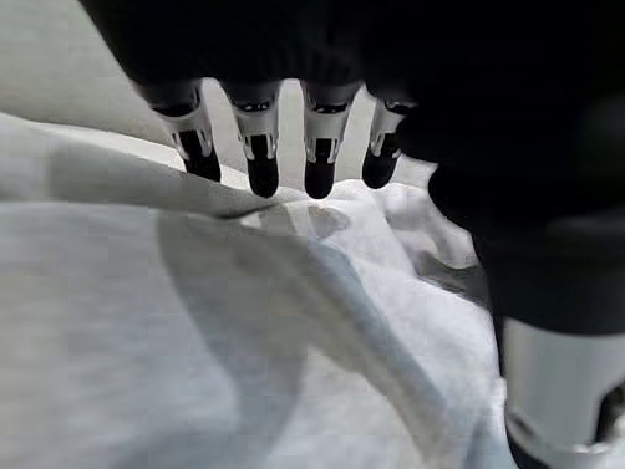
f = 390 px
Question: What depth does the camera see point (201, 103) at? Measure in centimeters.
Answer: Depth: 12.1cm.

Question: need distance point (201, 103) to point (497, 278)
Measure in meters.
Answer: It's about 0.096m.

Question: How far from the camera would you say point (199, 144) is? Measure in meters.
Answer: It's roughly 0.138m from the lens.

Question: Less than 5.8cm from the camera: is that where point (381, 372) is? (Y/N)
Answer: N

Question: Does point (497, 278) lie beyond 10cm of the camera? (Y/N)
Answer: N

